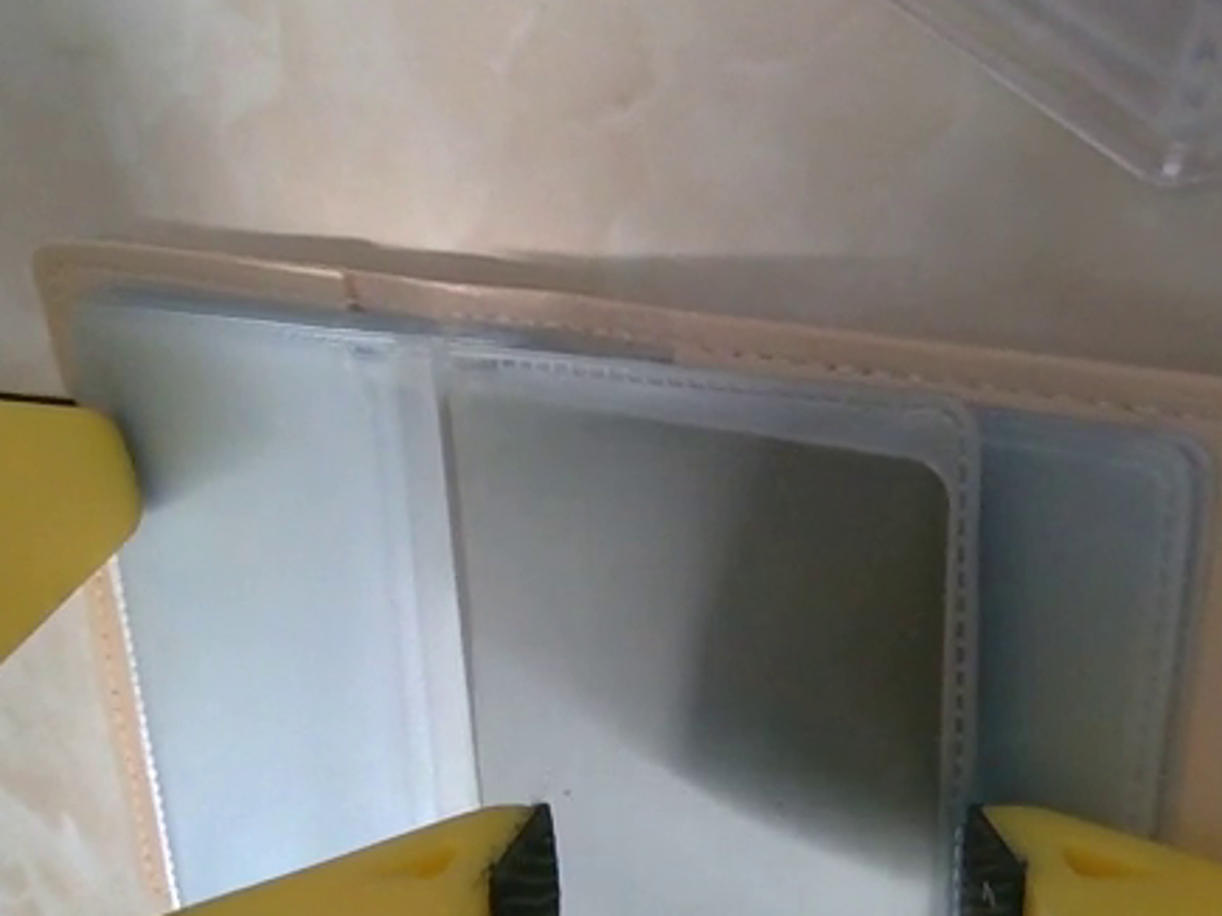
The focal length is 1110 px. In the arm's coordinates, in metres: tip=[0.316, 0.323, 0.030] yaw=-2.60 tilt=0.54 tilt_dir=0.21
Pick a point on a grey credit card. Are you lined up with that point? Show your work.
Grey credit card: at (712, 656)
Where the gripper would land: (850, 757)
Error right in the picture ≈ -0.016 m
Error up in the picture ≈ 0.007 m
Picture right, in the arm's axes = (cos(yaw), sin(yaw)) = (cos(-2.60), sin(-2.60)) = (-0.857, -0.516)
Picture up, in the arm's axes = (-sin(yaw), cos(yaw)) = (0.516, -0.857)
Move = error right × picture right + error up × picture up = -0.016 × (-0.857, -0.516) + 0.007 × (0.516, -0.857) = (0.017, 0.002) m
Goal = tip + move = (0.316, 0.323) + (0.017, 0.002) = (0.333, 0.325) m
Length of the move = √(0.017² + 0.002²) = 0.017 m
Lined up (within 0.02 m)? 0.017 < 0.02, so yes
